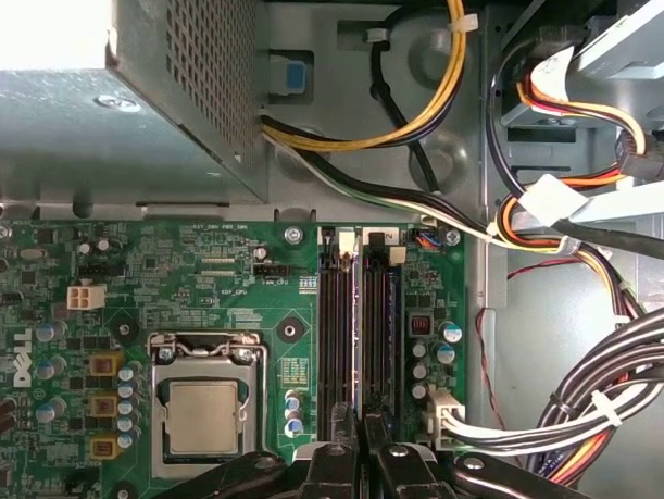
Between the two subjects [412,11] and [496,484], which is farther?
[412,11]

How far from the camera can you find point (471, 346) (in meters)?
0.21

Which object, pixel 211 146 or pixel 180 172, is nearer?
pixel 211 146

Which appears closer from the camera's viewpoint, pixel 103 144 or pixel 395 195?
pixel 103 144

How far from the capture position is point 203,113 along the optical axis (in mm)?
98

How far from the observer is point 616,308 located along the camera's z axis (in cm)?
15.9

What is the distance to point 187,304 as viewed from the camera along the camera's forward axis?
0.20 metres

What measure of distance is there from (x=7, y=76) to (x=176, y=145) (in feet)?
0.13

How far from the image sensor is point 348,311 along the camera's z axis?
0.19m

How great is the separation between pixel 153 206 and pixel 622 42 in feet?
0.62

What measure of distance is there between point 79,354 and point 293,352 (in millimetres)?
98

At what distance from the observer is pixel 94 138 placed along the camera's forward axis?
90 mm

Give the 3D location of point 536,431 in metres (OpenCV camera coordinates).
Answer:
(0.072, 0.064, 0.150)

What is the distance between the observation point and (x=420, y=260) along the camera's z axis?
0.20 m

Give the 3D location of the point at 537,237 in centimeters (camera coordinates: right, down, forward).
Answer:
(8.7, -0.5, 18.2)

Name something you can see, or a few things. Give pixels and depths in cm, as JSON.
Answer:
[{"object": "motherboard", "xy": [204, 281], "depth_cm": 19.7}, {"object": "processor socket", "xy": [204, 411], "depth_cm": 19.0}, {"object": "power supply", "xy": [107, 107], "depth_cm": 7.0}]

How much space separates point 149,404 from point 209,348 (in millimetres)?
36

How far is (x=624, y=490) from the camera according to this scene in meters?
0.22
